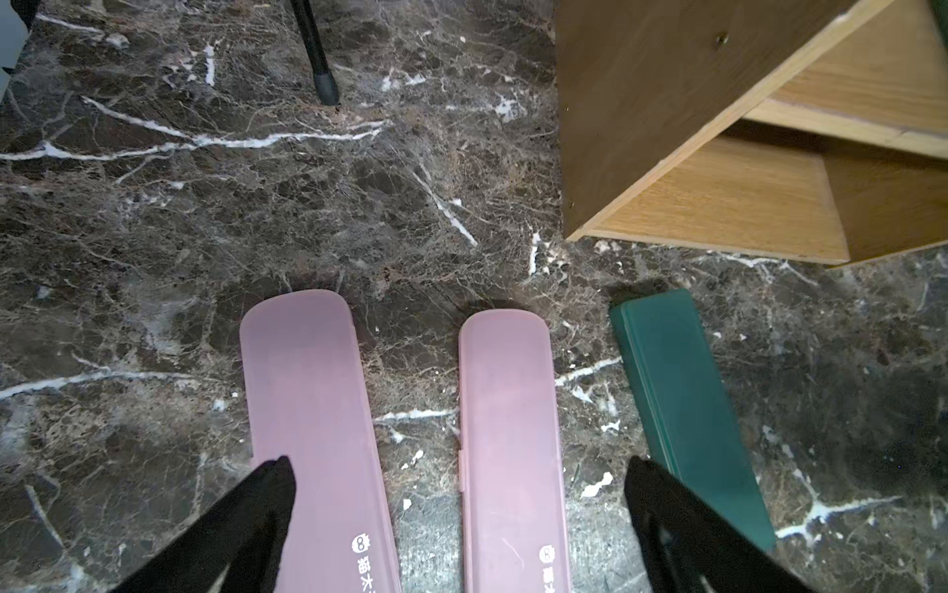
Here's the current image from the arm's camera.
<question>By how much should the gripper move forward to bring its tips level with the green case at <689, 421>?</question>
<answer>13 centimeters</answer>
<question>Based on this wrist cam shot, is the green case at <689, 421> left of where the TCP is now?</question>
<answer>no</answer>
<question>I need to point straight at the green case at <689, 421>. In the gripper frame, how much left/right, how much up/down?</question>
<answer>right by 18 centimeters and down by 12 centimeters</answer>
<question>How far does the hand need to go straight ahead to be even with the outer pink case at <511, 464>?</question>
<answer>10 centimeters</answer>
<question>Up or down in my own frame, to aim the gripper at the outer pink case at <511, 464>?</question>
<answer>down</answer>
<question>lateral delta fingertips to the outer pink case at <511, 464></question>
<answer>right by 3 centimeters</answer>
